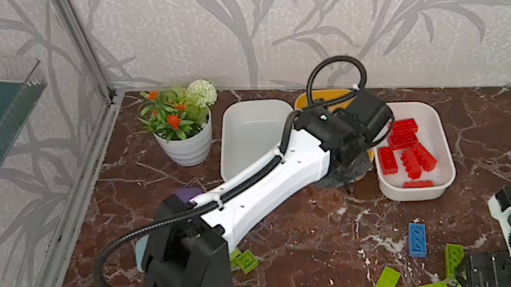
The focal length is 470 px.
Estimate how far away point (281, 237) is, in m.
0.970
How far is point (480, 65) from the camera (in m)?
1.227
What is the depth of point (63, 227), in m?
1.034
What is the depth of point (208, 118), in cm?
102.9
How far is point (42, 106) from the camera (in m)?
1.010
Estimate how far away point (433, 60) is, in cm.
121.2
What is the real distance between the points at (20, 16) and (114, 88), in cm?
35.2
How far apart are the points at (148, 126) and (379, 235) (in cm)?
52.3
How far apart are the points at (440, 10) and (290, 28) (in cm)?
35.1
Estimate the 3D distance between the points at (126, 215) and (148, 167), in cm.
12.8
